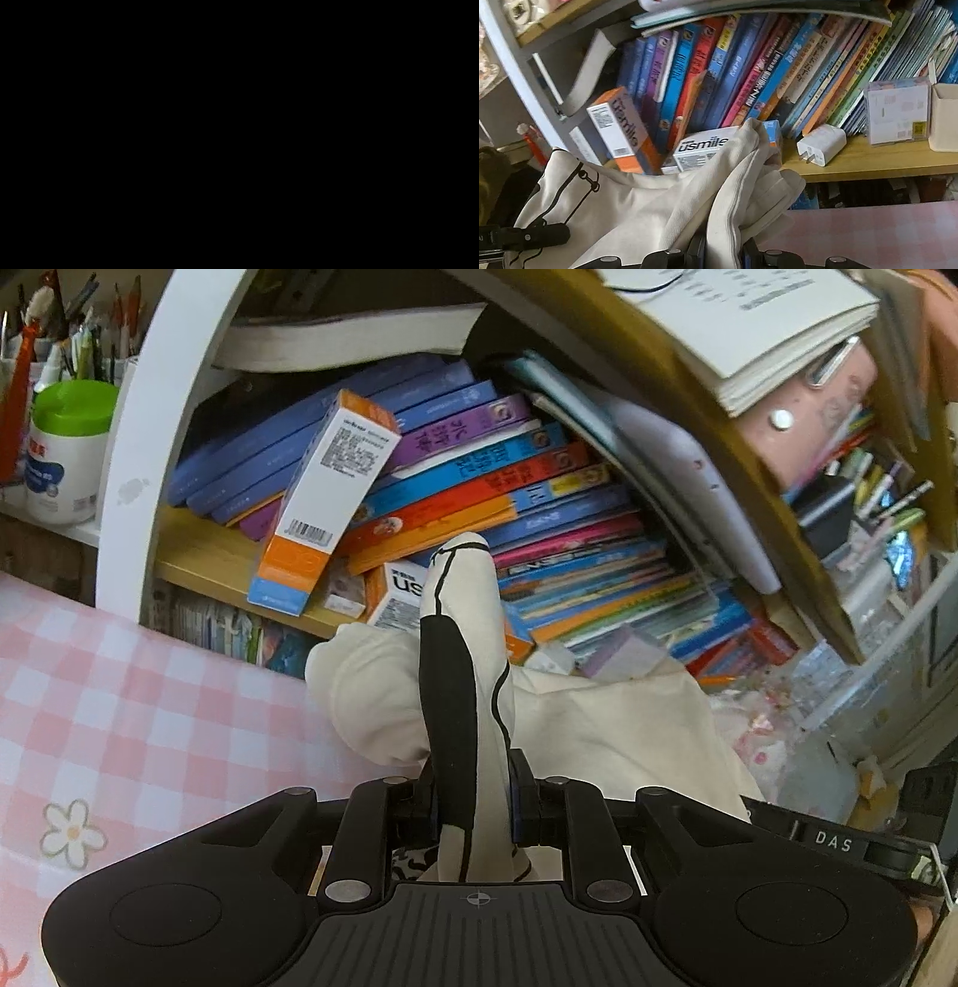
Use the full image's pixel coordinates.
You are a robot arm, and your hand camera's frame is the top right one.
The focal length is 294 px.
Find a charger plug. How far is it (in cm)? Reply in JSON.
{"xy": [823, 145], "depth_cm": 33.5}
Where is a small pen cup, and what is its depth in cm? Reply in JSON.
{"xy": [952, 120], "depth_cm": 25.9}
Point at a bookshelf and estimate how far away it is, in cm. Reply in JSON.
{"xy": [868, 159], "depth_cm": 32.7}
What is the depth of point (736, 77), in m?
0.36
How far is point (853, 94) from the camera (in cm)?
33.2
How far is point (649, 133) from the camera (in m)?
0.46
